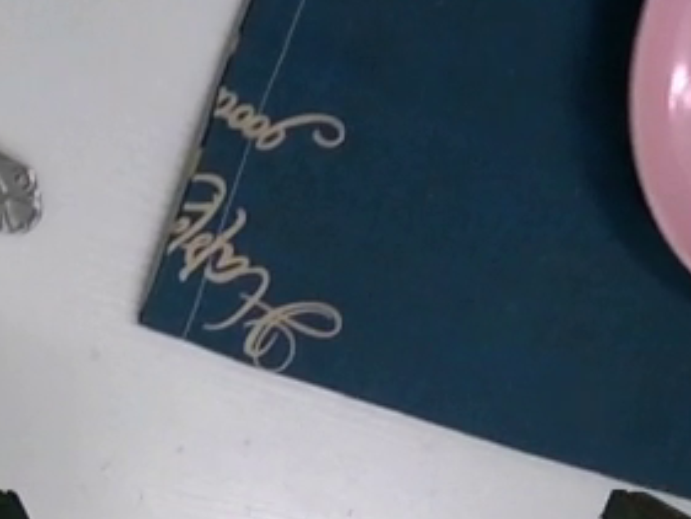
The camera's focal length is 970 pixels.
Input: Is the distance from the camera to the point at (x=665, y=367) smaller than the distance from the camera to the point at (x=178, y=111)?
Output: no
Input: what is distance of the point at (x=574, y=220) to the camera
(in mm)
Output: approximately 397 millimeters
Input: Tell me the distance from the viewpoint to the point at (x=559, y=25). (in mm)
Output: approximately 381 millimeters
Input: So how far away from us is the point at (x=532, y=252) in this picture? (in mm)
Output: approximately 395 millimeters
Input: Determine whether the point at (x=579, y=65) is located at a distance greater than 200 millimeters from the camera.
Output: yes
Input: The point at (x=539, y=207): less than 600 millimeters from camera?
Output: yes
